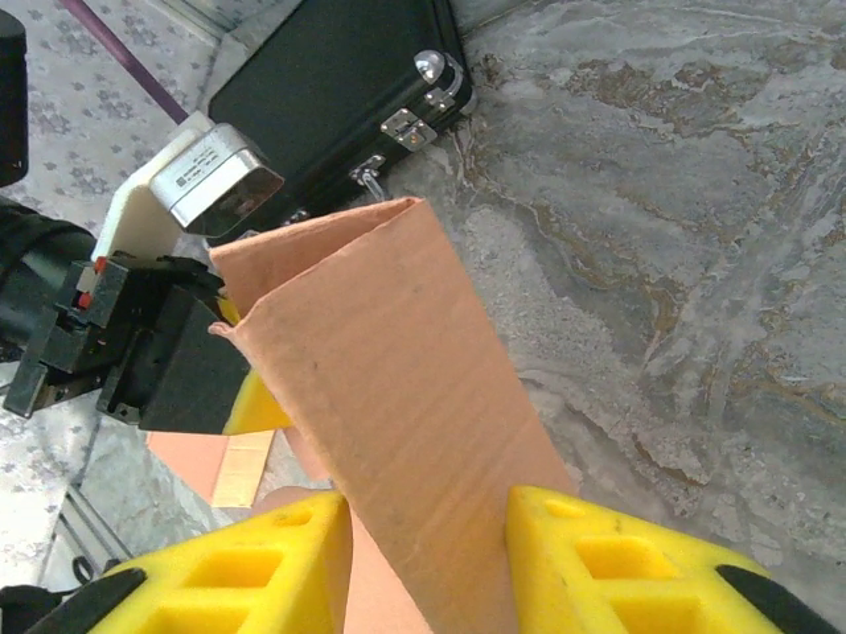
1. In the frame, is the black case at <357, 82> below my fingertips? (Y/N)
N
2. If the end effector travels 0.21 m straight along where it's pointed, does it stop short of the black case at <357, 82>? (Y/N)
Y
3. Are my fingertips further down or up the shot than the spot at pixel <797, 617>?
up
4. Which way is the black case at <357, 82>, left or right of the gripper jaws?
left
